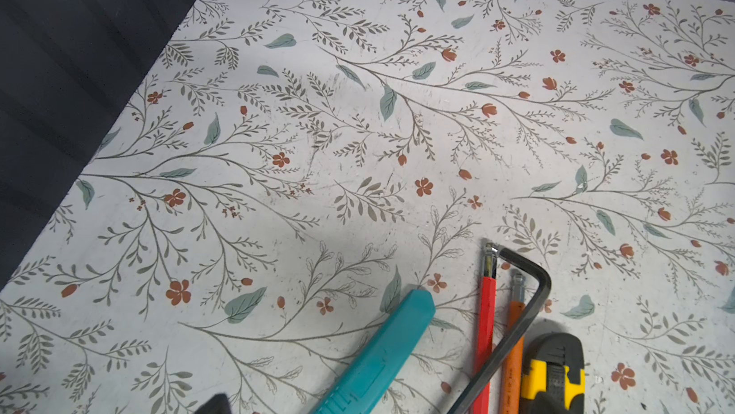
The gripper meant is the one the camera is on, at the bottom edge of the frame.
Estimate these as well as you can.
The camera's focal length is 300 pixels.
Estimate how much forward motion is left before the fingertips come level with the teal knife @ (396, 332).
Answer:
roughly 0.102 m
Left/right offset of the teal knife @ (396, 332) with respect to the end effector?
Answer:
right by 0.014 m
